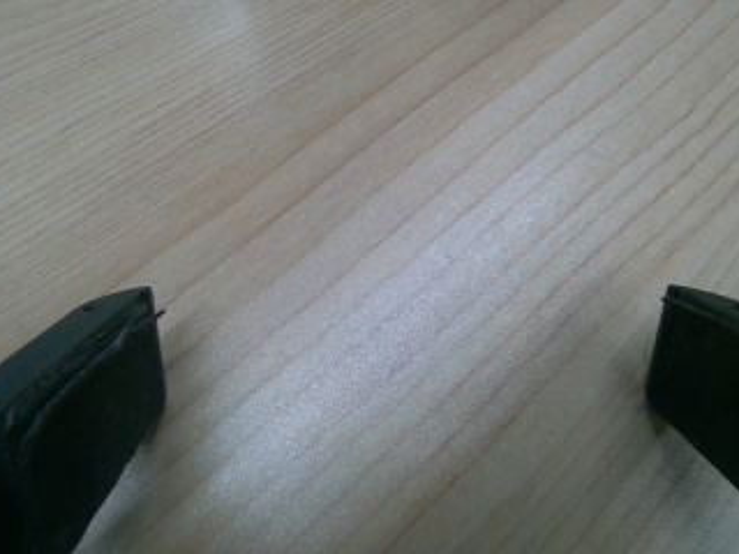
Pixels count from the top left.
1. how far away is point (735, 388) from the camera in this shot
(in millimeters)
71mm or so.
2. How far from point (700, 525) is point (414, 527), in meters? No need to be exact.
Estimated: 0.05m.
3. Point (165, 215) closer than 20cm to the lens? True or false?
True
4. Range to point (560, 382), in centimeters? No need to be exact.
Roughly 10cm.
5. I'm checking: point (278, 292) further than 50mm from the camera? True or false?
True
